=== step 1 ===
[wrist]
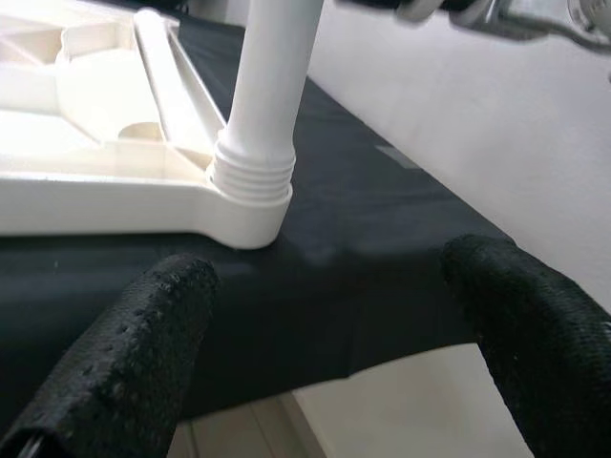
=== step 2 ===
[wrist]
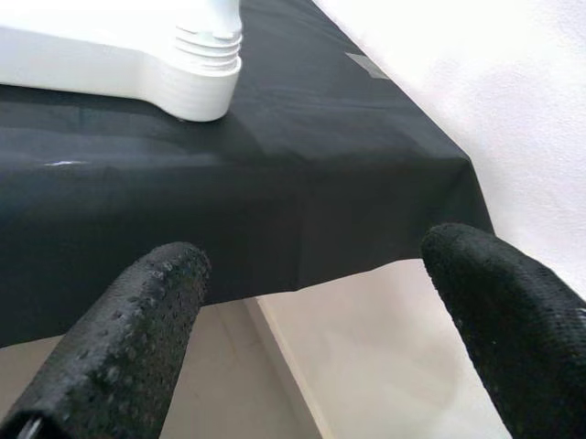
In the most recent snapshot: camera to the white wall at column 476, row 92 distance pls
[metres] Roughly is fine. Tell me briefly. About 0.42 m from the camera.
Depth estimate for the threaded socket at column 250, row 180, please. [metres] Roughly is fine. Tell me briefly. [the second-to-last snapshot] Maybe 0.25 m.
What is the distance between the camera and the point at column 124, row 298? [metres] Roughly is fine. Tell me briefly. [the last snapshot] Somewhere near 0.07 m.
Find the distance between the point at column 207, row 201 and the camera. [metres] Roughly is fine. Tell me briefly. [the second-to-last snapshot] 0.26 m.
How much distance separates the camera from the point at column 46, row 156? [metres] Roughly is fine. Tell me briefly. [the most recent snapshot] It's about 0.21 m away.
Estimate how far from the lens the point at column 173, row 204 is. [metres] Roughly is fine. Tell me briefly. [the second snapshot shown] 0.25 m, roughly.
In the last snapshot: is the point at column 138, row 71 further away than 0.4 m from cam No
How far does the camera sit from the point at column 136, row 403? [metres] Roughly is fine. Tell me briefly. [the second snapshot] Roughly 0.06 m from the viewpoint.
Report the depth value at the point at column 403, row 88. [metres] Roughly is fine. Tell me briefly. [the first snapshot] It's 0.57 m away.
